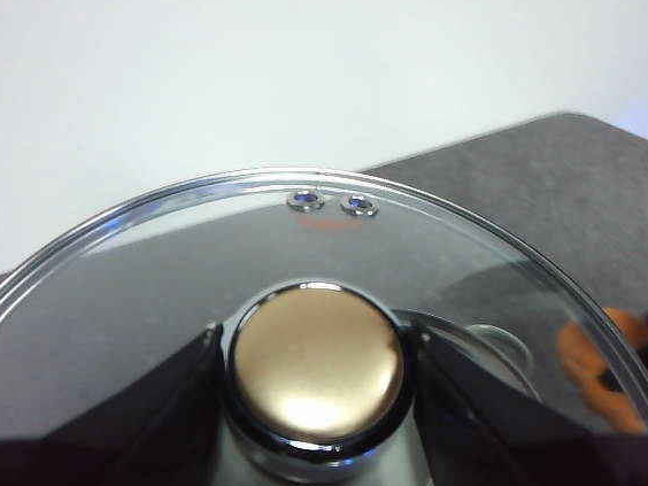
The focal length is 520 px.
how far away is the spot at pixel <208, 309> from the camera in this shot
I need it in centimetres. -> Roughly 65.3 centimetres.
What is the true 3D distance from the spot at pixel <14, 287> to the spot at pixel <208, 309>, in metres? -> About 0.472 metres, straight-line.
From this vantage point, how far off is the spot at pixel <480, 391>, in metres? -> Looks like 0.093 metres.
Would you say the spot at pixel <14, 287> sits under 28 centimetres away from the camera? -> yes
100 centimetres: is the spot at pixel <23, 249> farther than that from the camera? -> no
